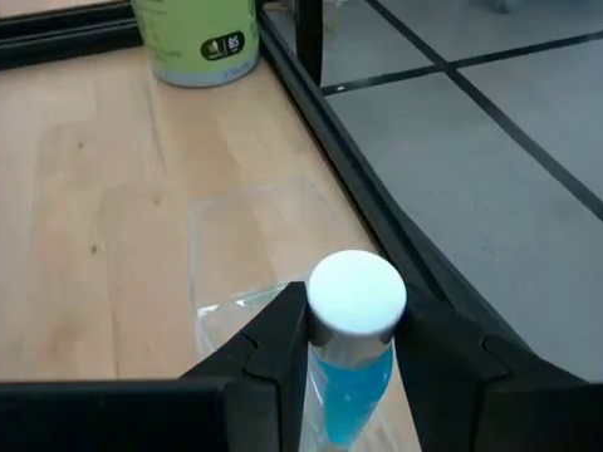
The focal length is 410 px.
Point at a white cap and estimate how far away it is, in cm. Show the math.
Location: (356, 286)
Endpoints: (356, 250), (356, 364)
Span in pixels = 364 - 250 = 114 px
True span ≈ 2.8 cm
Distance from the camera = focal length × true span / span in pixels = 410 × 2.8 / 114 = 10.1 cm
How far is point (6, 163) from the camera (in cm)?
30.9
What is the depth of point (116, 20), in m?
0.424
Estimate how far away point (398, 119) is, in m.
1.712
